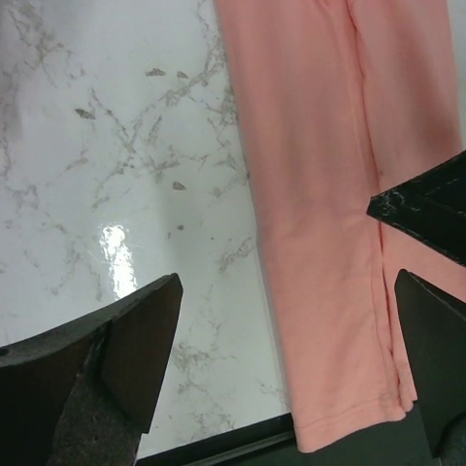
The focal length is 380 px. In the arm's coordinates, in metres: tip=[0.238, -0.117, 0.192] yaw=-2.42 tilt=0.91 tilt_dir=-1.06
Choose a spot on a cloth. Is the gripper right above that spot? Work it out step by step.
Cloth: at (345, 83)
Where the gripper would land: (233, 258)
Offset right in the picture ≈ 0.101 m
Offset up in the picture ≈ 0.159 m
Picture right, in the arm's axes = (cos(yaw), sin(yaw)) = (cos(-2.42), sin(-2.42)) = (-0.751, -0.661)
Picture up, in the arm's axes = (-sin(yaw), cos(yaw)) = (0.661, -0.751)
Move = offset right × picture right + offset up × picture up = 0.101 × (-0.751, -0.661) + 0.159 × (0.661, -0.751) = (0.029, -0.186) m
New position = tip + move = (0.238, -0.117) + (0.029, -0.186) = (0.267, -0.303) m
Length of the move = √(0.029² + (-0.186)²) = 0.188 m
Lined up (within 0.02 m)? 0.188 ≥ 0.02, so no
